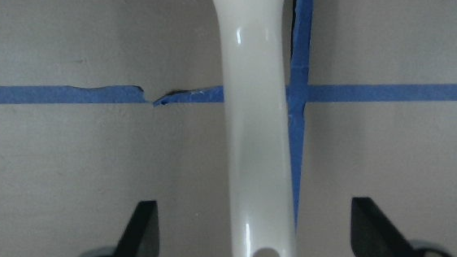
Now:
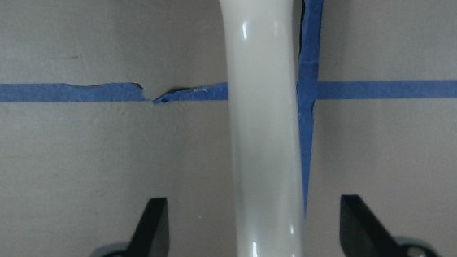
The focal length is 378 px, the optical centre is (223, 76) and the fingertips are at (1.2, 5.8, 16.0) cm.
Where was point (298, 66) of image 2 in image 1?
[289, 70]
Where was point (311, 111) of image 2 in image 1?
[302, 112]
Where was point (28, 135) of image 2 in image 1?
[34, 135]
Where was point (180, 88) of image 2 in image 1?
[178, 90]
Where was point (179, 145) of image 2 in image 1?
[177, 145]
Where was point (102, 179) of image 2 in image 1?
[104, 177]
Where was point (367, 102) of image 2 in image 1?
[354, 104]
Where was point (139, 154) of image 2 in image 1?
[139, 153]
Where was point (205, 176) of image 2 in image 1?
[202, 175]
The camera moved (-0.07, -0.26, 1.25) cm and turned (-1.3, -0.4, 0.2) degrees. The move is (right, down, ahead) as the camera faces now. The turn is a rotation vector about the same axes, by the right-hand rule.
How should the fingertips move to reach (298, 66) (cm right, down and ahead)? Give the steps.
In image 1: (289, 70)
Lens distortion: small
Without the rotation = (289, 70) rotated by (1.3, 0.4, -0.2) degrees = (292, 61)
Disparity in x = 292 - 298 = -6 px, too small to triangulate
Depth by eye ≈ 19.0 cm
Right of the camera = (x - centre x) · depth / focal length = (298 - 223) · 19.0 / 378 = 3.8 cm
Down from the camera = (y - centre y) · depth / focal length = (66 - 76) · 19.0 / 378 = -0.5 cm
From the fingertips = (right, down, depth) - fingertips = (3.8, -0.5, 19.0) - (1.2, 5.8, 16.0) = (2.6, -6.3, 3.0) cm
Between the fingers? no
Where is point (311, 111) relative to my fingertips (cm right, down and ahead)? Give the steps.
In image 1: (302, 112)
Lens distortion: small
Without the rotation = (302, 112) rotated by (1.3, 0.4, -0.2) degrees = (305, 103)
Disparity in y = 103 - 111 = -8 px, too small to triangulate
Depth by eye ≈ 19.8 cm
Right of the camera = (x - centre x) · depth / focal length = (311 - 223) · 19.8 / 378 = 4.6 cm
Down from the camera = (y - centre y) · depth / focal length = (111 - 76) · 19.8 / 378 = 1.8 cm
From the fingertips = (right, down, depth) - fingertips = (4.6, 1.8, 19.8) - (1.2, 5.8, 16.0) = (3.4, -4.0, 3.8) cm
Between the fingers? no
